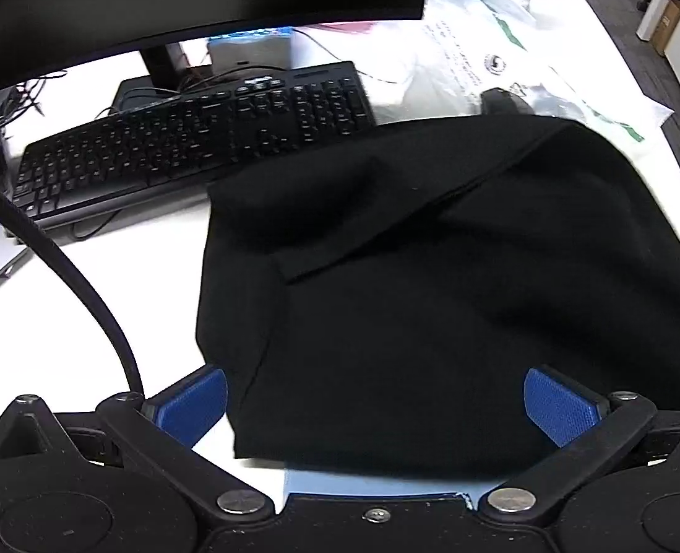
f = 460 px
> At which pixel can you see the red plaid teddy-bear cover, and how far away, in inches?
Red plaid teddy-bear cover not visible
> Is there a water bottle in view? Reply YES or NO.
NO
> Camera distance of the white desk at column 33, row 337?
15.5 inches
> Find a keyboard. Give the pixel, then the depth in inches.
column 200, row 139, 17.7 inches
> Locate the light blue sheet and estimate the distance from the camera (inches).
column 374, row 483, 13.0 inches
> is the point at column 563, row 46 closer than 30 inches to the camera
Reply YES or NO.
YES
